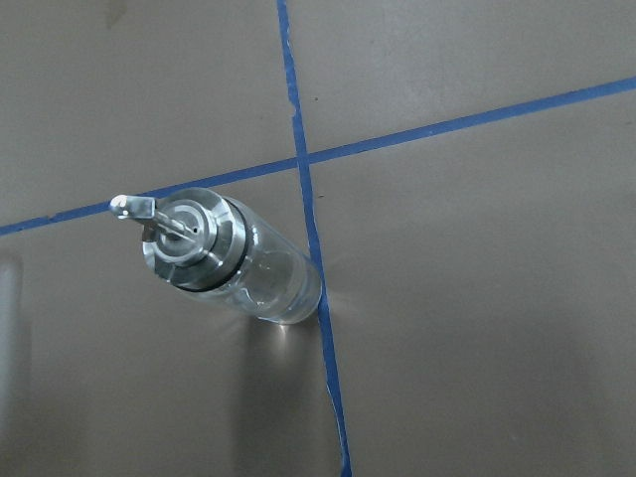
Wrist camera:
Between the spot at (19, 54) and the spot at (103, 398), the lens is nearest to the spot at (103, 398).
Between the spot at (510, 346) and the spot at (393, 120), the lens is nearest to the spot at (510, 346).
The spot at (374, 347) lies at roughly 36.1 centimeters from the camera.
